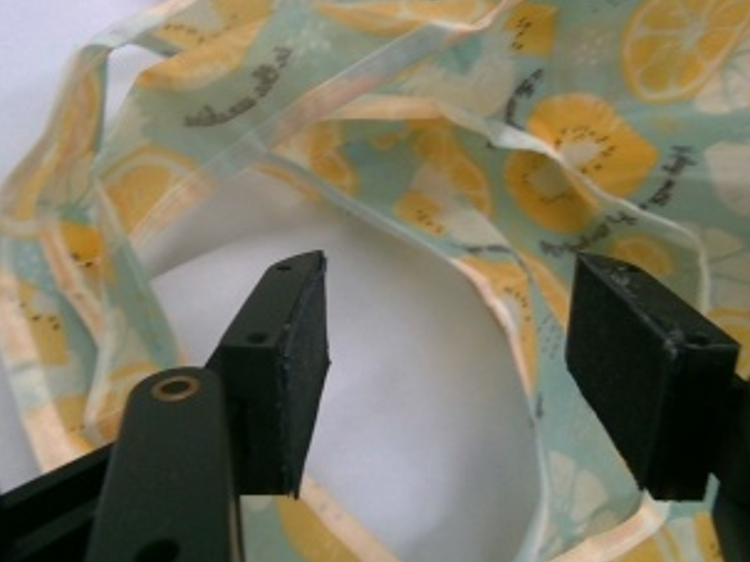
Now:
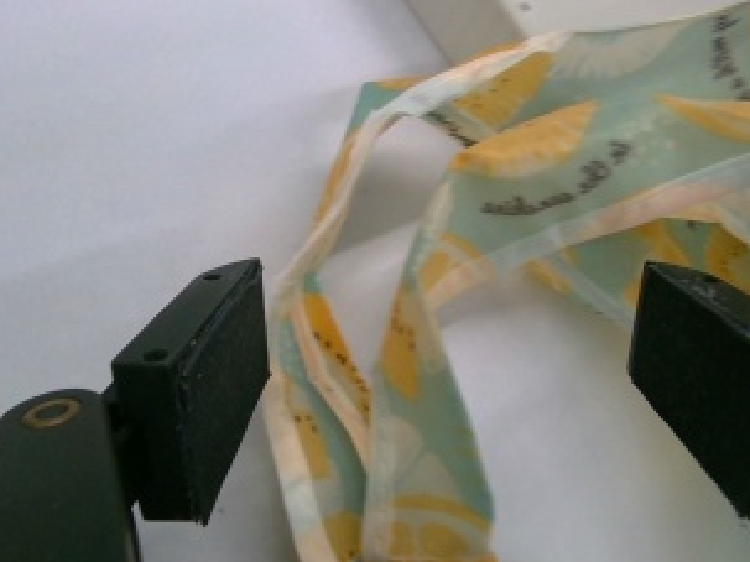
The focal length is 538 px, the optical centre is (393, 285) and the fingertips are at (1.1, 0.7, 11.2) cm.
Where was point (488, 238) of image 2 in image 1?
[201, 150]
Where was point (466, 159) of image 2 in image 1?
[150, 77]
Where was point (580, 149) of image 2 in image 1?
[248, 57]
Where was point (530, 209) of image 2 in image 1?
[222, 117]
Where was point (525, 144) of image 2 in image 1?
[202, 58]
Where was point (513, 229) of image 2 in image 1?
[217, 138]
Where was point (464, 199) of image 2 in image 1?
[163, 115]
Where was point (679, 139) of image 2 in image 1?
[333, 39]
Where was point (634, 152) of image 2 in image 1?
[295, 54]
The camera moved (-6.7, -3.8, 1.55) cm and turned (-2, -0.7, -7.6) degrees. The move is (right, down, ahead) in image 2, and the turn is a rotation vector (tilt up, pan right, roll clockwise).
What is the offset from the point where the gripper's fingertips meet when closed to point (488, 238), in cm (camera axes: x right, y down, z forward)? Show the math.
Same point in image 1: (201, 150)
Lens distortion: small
Corrected for the turn = (201, 150) rotated by (2, 0.7, 7.6) degrees = (227, 106)
Shift in x = 227 - 488 = -261 px
Pixels from centre = 227 - 393 = -166 px
Depth = (focal length * move right - pixels from centre * move ahead) / shift = (538 * (-6.7) - (-166) * 1.55) / (-261) = (-3604.6 - (-257.3)) / (-261) = -3347.3 / (-261) = 12.8 cm
Right of the camera = (x - centre x) * depth / focal length = (488 - 393) * 12.8 / 538 = 2.3 cm
Down from the camera = (y - centre y) * depth / focal length = (238 - 285) * 12.8 / 538 = -1.1 cm
From the fingertips = (right, down, depth) - fingertips = (2.3, -1.1, 12.8) - (1.1, 0.7, 11.2) = (1.2, -1.8, 1.6) cm
Would closing now pinch that exact spot? no
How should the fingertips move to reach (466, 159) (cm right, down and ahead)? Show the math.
Same point in image 1: (150, 77)
Lens distortion: small
Corrected for the turn = (150, 77) rotated by (2, 0.7, 7.6) degrees = (185, 26)
Shift in x = 185 - 466 = -281 px
Pixels from centre = 185 - 393 = -208 px
Depth = (focal length * move right - pixels from centre * move ahead) / shift = (538 * (-6.7) - (-208) * 1.55) / (-281) = (-3604.6 - (-322.4)) / (-281) = -3282.2 / (-281) = 11.7 cm
Right of the camera = (x - centre x) * depth / focal length = (466 - 393) * 11.7 / 538 = 1.6 cm
Down from the camera = (y - centre y) * depth / focal length = (159 - 285) * 11.7 / 538 = -2.7 cm
From the fingertips = (right, down, depth) - fingertips = (1.6, -2.7, 11.7) - (1.1, 0.7, 11.2) = (0.5, -3.4, 0.5) cm
Would closing now pinch that exact spot? no
